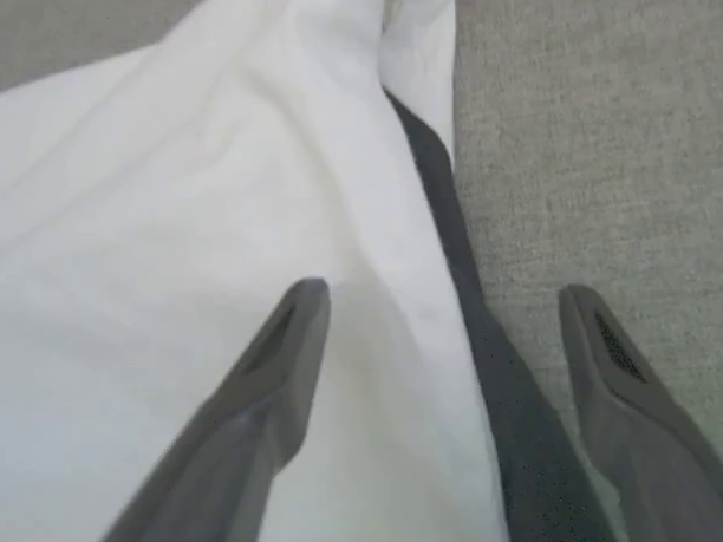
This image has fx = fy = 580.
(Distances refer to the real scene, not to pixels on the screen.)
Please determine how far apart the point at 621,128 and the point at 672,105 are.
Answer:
1.1 cm
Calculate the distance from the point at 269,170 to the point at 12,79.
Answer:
16.2 cm
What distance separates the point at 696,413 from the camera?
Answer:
10.2 cm
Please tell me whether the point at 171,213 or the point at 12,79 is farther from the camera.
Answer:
The point at 12,79
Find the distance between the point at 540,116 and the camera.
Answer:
12.9 cm
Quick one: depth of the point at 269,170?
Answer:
14.6 cm
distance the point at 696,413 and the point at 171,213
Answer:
13.1 cm
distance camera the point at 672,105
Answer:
11.5 cm
